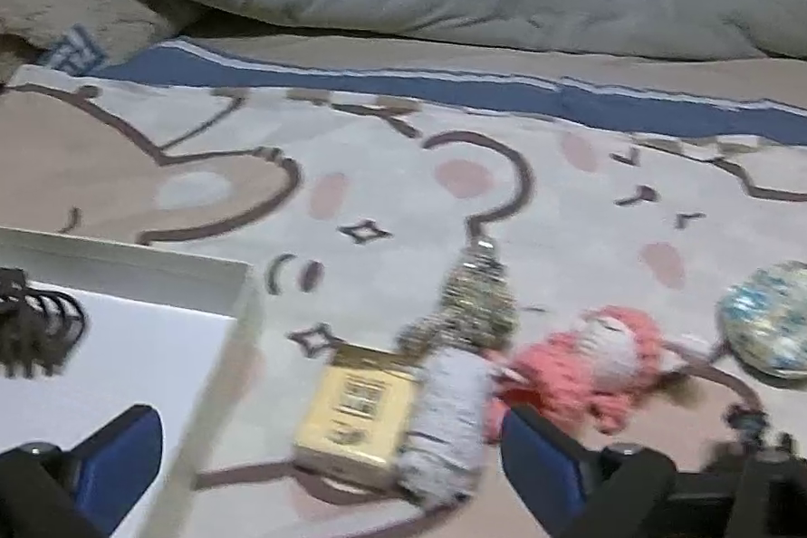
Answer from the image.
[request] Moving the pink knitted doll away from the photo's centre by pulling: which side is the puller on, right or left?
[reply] right
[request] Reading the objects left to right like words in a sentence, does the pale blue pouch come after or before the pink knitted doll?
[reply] after
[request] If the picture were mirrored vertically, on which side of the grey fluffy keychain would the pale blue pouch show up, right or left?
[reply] right
